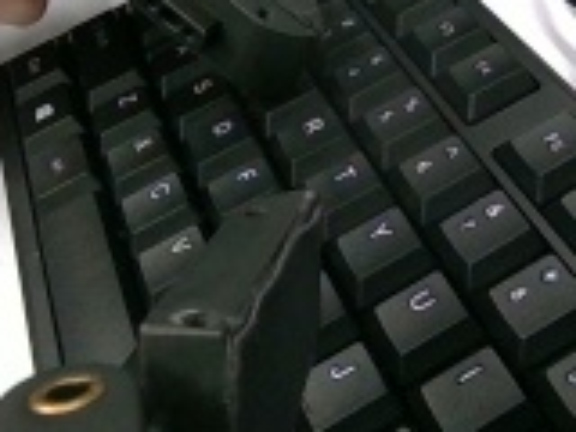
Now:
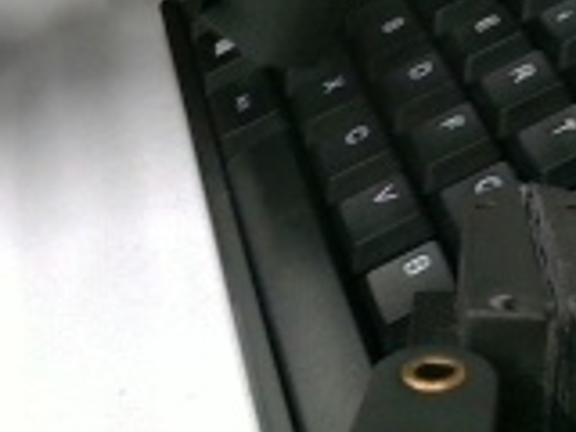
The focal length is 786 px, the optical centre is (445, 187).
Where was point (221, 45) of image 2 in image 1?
[43, 110]
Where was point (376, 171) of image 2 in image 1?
[174, 223]
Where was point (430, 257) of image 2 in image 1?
hidden
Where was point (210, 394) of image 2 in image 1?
out of view
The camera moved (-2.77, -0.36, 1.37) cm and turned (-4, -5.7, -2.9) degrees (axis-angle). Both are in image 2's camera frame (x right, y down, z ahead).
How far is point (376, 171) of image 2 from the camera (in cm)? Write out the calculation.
Match in image 1: (174, 223)
Lens distortion: small
Corrected for the turn = (174, 223) rotated by (4, 5.7, 2.9) degrees = (259, 156)
Parallax in x = 259 - 376 = -117 px
Pixels from centre = 259 - 445 = -186 px
Depth = (focal length * move right - pixels from centre * move ahead) / parallax = (786 * (-2.77) - (-186) * 1.37) / (-117) = (-2177.22 - (-254.82)) / (-117) = -1922.4 / (-117) = 16.4 cm
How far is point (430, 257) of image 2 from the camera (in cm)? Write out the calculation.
Match in image 1: hidden, so can't triangulate
Depth: about 14.7 cm
